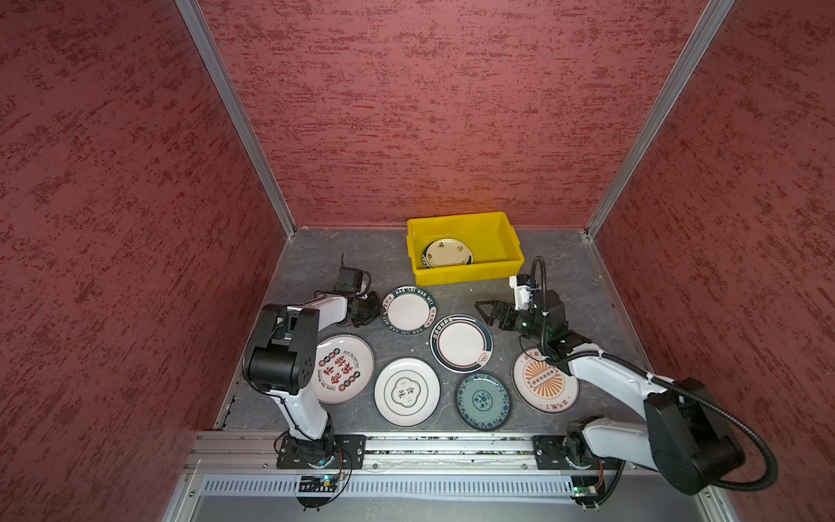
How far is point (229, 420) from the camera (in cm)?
80.5
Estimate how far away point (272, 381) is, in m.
0.491
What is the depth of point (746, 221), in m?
0.674
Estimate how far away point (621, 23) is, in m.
0.759
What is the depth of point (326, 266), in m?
1.132
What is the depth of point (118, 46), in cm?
57.3
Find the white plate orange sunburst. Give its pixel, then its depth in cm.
(549, 388), 85.4 cm
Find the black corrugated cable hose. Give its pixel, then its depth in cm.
(652, 379), 47.8 cm
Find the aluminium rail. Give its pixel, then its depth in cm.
(214, 451), 76.2 cm
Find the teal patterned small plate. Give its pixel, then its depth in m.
(483, 402), 0.828 m
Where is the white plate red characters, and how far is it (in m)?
(345, 363), 0.890 m
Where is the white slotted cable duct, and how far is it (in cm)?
(399, 486), 71.1 cm
